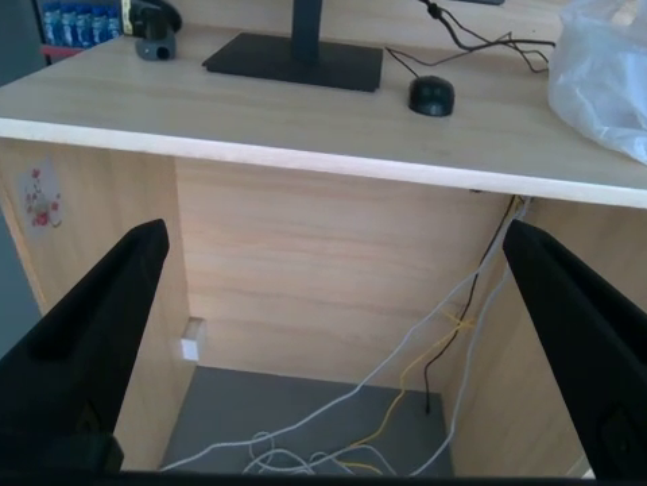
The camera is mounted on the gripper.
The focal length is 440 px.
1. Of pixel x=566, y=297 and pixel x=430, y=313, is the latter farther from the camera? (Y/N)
Y
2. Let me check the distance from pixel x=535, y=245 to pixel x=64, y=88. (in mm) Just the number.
497
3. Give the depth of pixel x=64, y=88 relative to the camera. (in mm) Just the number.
452
